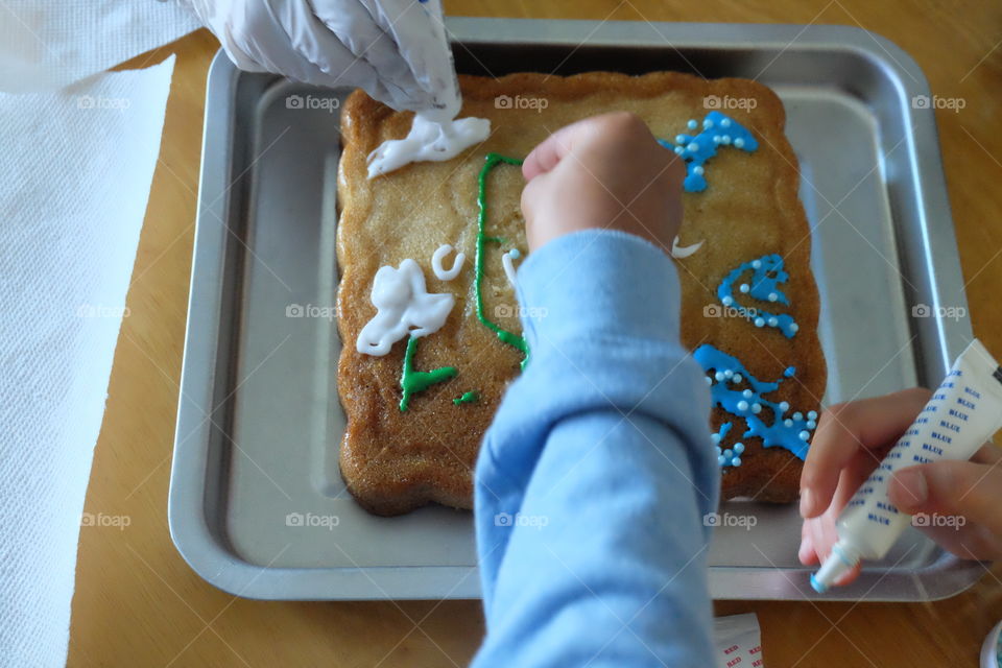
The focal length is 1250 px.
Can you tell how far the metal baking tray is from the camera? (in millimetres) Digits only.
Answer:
543
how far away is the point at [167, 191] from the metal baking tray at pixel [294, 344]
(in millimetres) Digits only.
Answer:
95
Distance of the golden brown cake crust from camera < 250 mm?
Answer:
No
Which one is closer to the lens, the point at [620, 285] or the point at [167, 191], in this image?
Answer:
point at [620, 285]
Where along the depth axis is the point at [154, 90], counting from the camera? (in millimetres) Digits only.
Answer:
576
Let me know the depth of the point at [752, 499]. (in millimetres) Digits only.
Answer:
528
